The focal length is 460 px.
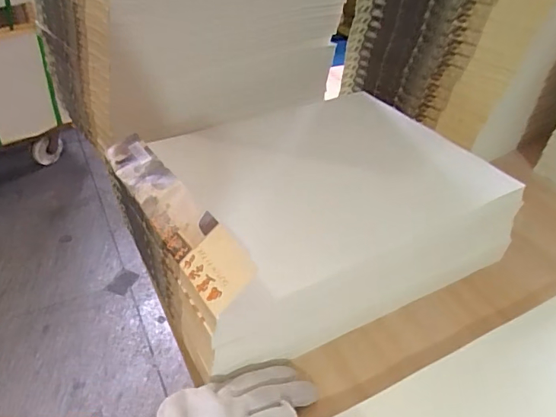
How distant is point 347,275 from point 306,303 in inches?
1.70

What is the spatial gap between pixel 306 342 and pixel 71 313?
1213 millimetres

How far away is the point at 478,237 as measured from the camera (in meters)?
0.49

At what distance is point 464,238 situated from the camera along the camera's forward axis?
47.4 centimetres

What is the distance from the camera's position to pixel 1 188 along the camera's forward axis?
1925 mm

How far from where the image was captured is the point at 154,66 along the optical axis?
1.892 feet

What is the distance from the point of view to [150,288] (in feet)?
4.99

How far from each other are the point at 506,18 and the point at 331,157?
28.2 centimetres

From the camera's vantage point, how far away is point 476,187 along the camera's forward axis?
0.48 meters

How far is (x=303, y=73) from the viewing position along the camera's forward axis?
28.74 inches

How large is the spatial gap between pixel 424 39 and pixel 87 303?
1.25 metres

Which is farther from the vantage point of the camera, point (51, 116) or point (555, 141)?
point (51, 116)

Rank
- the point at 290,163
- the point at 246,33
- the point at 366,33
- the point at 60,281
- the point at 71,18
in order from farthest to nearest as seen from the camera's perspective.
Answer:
the point at 60,281 > the point at 366,33 > the point at 246,33 > the point at 71,18 > the point at 290,163

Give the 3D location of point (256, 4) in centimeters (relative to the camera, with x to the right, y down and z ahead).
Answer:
(-2.9, -27.3, 62.1)

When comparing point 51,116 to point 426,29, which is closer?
point 426,29

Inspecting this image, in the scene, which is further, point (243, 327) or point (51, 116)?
point (51, 116)

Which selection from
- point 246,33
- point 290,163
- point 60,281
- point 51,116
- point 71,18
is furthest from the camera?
point 51,116

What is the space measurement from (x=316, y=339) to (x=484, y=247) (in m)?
0.22

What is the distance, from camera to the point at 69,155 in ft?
6.93

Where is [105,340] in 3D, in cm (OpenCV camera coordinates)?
(-51.7, 39.5, 136.6)

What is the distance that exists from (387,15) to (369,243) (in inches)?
16.50

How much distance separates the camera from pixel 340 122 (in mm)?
565

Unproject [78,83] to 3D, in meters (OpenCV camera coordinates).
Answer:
(-0.274, -0.172, 0.626)
